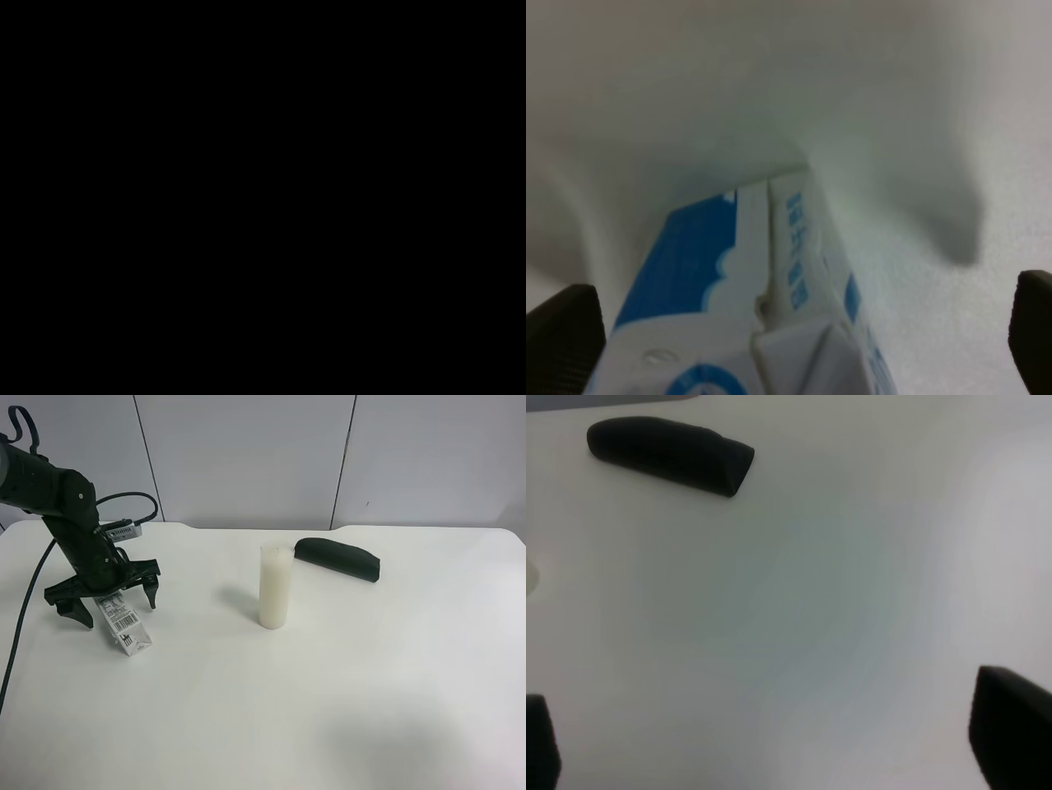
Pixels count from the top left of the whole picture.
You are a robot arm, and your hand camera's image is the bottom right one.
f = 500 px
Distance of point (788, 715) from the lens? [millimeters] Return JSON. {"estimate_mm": 392}
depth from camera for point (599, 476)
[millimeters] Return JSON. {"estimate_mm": 560}
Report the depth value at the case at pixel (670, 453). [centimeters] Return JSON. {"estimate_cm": 52}
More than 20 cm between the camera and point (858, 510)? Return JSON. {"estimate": true}
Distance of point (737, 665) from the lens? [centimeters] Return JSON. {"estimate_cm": 42}
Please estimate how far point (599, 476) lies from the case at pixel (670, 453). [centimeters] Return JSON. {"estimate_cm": 10}
